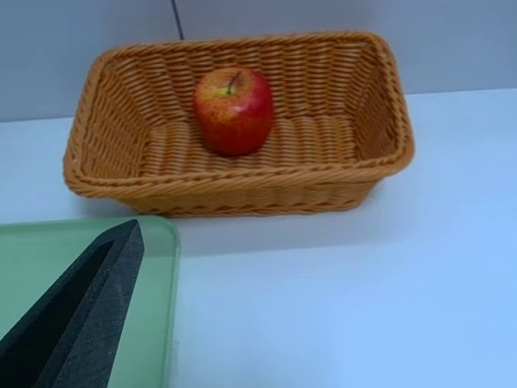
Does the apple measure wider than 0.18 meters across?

no

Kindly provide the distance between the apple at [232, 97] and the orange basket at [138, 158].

0.13 meters

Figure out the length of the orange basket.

0.29 meters

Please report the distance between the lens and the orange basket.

0.52 meters

